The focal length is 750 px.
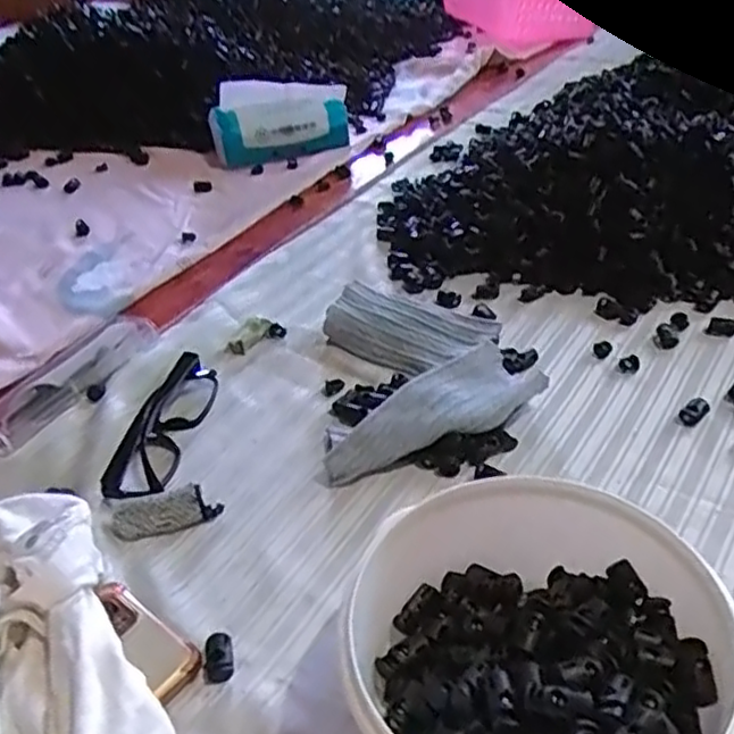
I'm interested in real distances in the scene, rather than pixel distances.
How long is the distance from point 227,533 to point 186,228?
0.454 metres

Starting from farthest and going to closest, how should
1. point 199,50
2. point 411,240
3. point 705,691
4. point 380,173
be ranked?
point 199,50
point 380,173
point 411,240
point 705,691

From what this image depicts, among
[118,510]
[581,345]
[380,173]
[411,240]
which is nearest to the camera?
[118,510]

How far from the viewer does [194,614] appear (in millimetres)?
421

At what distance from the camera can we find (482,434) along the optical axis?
1.623 ft

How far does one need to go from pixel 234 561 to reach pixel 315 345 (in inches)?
8.58

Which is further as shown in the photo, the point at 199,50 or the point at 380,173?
the point at 199,50

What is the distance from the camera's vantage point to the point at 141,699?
345 mm

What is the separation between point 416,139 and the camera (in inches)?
38.95

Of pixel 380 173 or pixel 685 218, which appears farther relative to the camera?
pixel 380 173

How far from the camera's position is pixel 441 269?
0.679 metres

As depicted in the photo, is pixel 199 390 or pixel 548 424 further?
pixel 199 390

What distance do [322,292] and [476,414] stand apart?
0.846 ft

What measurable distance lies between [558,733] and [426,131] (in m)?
0.842

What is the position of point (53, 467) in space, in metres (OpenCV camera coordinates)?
(-0.222, 0.071, 0.534)

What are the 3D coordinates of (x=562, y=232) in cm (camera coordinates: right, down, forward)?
(17.2, -11.8, 66.1)

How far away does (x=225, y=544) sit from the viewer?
46.0 cm

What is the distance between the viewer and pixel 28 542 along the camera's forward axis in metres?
0.403

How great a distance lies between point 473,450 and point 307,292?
276 millimetres

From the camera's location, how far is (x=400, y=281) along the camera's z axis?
0.685 metres

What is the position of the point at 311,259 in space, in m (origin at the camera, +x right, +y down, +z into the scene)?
(-0.055, -0.106, 0.746)

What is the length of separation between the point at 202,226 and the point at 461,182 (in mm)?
292

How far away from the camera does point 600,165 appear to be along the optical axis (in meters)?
0.668
